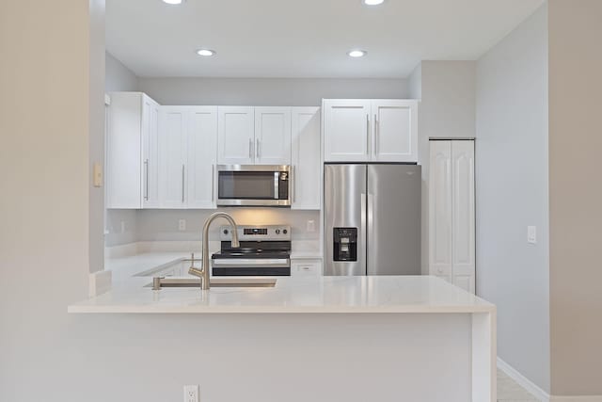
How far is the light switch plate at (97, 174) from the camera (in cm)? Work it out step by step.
Edge pixels: (97, 162), (97, 187)
Real span ≈ 11.4 cm
Span in the image = 187 - 162 = 25 px
Focal length ≈ 480 px
Distance from the camera = focal length × real span / span in the image = 480 × 11.4 / 25 = 218.9 cm
